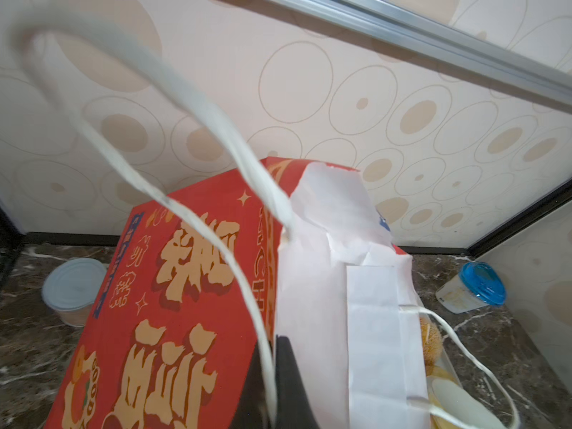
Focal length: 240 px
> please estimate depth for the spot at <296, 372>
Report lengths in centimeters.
From the viewpoint of this photo, the spot at <296, 372> is 8 cm away.
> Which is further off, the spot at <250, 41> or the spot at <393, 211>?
In terms of distance to the camera, between the spot at <250, 41> and the spot at <393, 211> the larger belongs to the spot at <393, 211>.
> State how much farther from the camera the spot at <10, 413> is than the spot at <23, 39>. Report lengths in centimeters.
Taking the spot at <23, 39> as the reference, the spot at <10, 413> is farther away by 4 cm.
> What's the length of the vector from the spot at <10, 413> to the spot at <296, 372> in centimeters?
The segment joining the spot at <10, 413> and the spot at <296, 372> has a length of 43 cm.
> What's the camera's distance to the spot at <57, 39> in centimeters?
The range from the camera to the spot at <57, 39> is 24 cm.
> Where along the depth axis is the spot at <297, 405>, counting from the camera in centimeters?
Looking through the camera, the spot at <297, 405> is about 6 cm away.
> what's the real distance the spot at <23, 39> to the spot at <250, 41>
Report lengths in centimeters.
A straight line from the spot at <23, 39> to the spot at <250, 41> would be 23 cm long.
